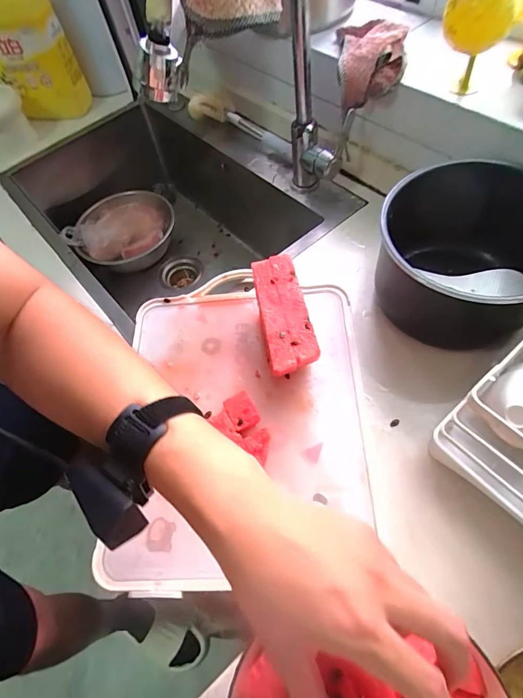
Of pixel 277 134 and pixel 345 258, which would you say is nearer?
pixel 345 258

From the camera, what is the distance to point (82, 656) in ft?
3.119

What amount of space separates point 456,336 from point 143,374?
15.38 inches

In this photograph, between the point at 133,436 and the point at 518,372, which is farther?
the point at 518,372

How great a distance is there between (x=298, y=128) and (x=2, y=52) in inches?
28.97

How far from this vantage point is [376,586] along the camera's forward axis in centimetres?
19.9

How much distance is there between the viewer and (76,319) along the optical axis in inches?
12.16

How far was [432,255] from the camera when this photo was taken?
1.907 ft

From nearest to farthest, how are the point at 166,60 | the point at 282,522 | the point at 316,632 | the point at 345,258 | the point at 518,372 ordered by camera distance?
the point at 316,632
the point at 282,522
the point at 518,372
the point at 166,60
the point at 345,258

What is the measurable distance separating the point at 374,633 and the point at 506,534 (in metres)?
0.270

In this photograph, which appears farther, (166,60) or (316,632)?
(166,60)

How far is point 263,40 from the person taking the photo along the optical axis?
2.246ft

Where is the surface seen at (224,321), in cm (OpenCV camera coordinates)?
(-5.4, -3.8, 54.4)

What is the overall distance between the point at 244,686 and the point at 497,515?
0.956 feet

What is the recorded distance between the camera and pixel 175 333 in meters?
0.542

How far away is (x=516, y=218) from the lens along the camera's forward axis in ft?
1.666

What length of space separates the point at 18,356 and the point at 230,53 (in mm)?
763

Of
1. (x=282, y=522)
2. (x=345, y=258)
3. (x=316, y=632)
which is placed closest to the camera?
(x=316, y=632)

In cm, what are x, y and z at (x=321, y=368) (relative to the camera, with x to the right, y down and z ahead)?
(7.7, 2.6, 48.6)

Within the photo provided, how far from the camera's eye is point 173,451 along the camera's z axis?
24.4 cm

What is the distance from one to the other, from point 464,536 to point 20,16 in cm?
120.6

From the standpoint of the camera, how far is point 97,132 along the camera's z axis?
98.3 centimetres

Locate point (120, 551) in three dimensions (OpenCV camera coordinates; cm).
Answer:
(-15.1, 21.7, 38.9)
